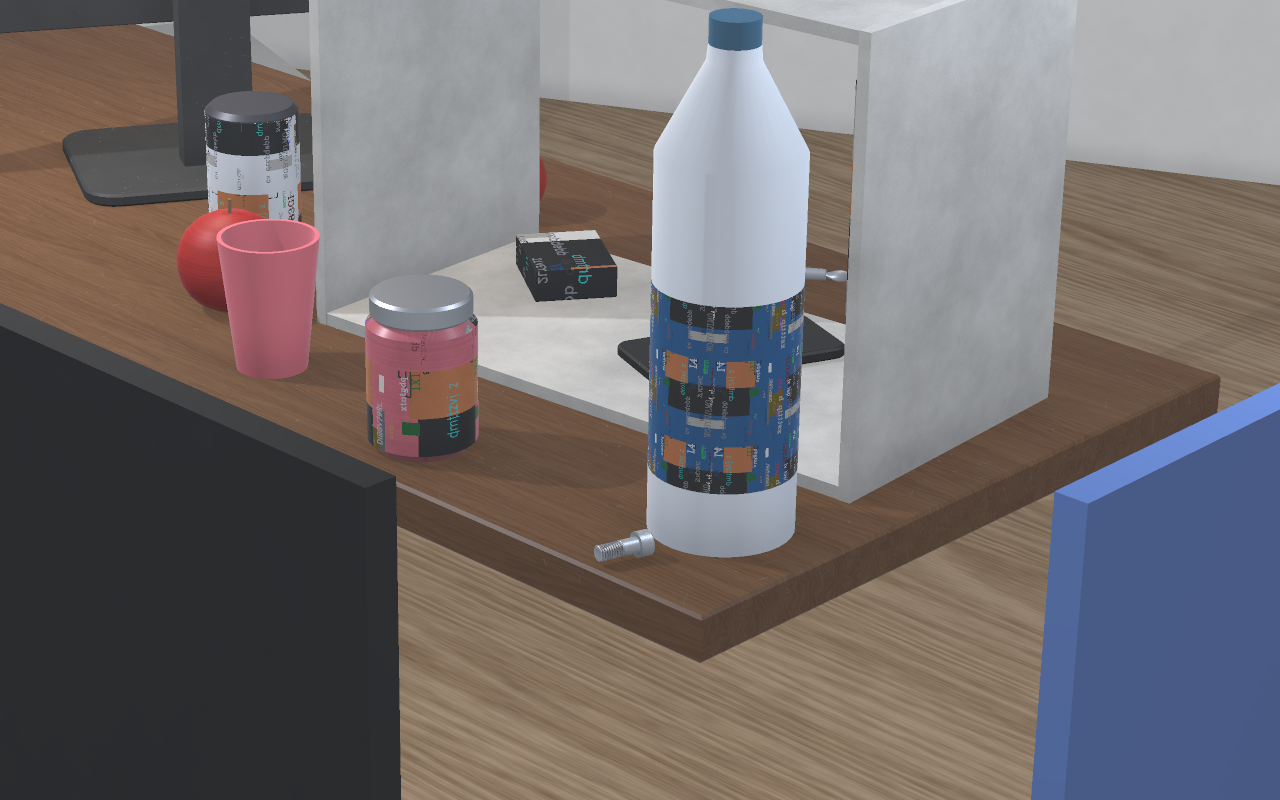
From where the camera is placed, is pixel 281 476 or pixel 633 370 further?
pixel 633 370

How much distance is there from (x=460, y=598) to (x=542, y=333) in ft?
3.747

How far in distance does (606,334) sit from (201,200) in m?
0.425

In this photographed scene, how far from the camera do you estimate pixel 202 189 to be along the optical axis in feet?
7.634

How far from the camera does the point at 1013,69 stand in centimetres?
185.5

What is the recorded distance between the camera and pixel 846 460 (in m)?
1.828

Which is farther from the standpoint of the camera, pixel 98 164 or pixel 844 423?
pixel 98 164

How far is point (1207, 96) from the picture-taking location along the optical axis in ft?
14.595

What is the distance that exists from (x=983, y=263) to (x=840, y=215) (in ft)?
7.957

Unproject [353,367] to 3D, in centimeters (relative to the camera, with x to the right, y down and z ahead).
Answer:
(-19.0, -2.2, 202.4)

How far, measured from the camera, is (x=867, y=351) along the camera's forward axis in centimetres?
180.8

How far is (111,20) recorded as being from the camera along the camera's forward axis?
7.671 ft

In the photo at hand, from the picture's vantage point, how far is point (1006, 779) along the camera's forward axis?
2842 millimetres

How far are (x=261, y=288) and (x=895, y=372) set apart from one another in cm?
42.3

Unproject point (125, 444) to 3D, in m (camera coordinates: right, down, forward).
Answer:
(-0.268, 0.023, 1.587)

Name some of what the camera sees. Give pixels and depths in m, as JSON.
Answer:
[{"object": "can", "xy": [254, 154], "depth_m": 2.134}, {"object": "box", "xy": [566, 265], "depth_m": 2.118}]

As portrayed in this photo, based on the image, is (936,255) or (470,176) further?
(470,176)

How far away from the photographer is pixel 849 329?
179.7 cm
